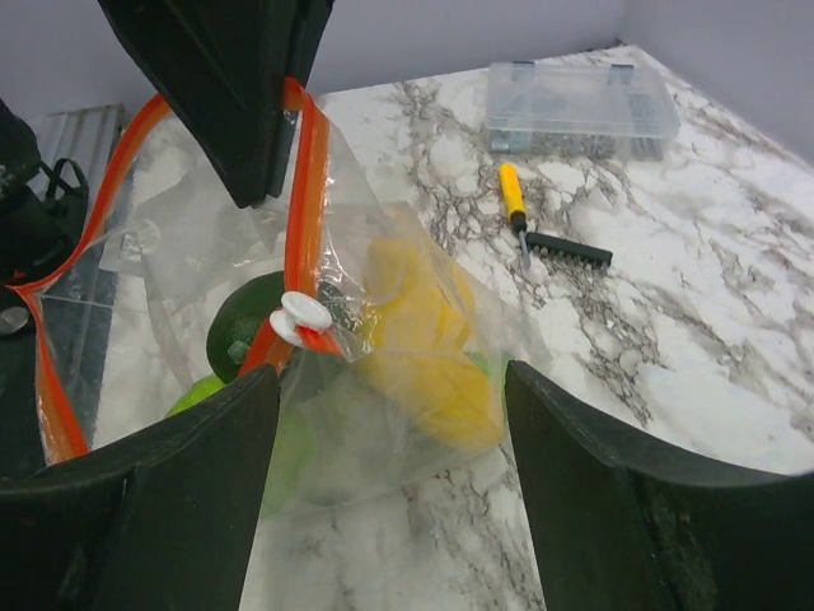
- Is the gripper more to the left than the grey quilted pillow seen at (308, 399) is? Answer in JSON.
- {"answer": null}
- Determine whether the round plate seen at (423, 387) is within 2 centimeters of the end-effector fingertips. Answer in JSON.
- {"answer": null}
